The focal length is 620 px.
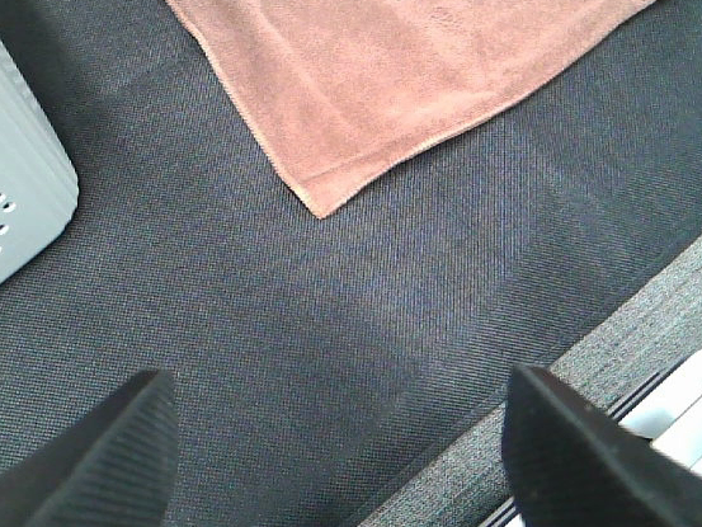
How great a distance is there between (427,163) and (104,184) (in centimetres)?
19.5

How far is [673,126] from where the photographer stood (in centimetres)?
38.9

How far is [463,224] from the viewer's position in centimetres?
36.4

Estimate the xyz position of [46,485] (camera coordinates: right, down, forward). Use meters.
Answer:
(-0.037, 0.027, 0.078)

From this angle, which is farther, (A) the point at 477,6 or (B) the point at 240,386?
(A) the point at 477,6

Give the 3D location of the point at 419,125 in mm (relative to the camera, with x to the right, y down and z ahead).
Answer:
(42, -85, 385)

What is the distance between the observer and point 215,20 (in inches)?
16.56

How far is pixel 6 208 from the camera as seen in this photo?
309 mm

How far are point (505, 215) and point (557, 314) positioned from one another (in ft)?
0.208

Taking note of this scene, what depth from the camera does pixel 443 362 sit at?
33.6 cm

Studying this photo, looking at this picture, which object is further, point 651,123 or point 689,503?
point 651,123

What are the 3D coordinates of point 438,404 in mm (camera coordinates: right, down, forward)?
(45, 73, 329)

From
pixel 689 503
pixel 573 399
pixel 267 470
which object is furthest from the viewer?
pixel 267 470

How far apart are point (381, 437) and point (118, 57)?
0.965 feet

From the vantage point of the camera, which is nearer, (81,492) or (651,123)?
(81,492)

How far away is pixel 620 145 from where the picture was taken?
0.384 m

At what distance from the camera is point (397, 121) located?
0.387m

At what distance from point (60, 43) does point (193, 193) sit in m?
0.151

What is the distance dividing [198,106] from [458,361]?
0.225 metres

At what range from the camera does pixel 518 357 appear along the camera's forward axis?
1.111ft

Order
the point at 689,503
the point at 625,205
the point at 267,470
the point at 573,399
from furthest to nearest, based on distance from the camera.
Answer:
the point at 625,205, the point at 267,470, the point at 573,399, the point at 689,503

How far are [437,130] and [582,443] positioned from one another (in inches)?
12.32

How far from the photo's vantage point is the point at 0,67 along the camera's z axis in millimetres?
285
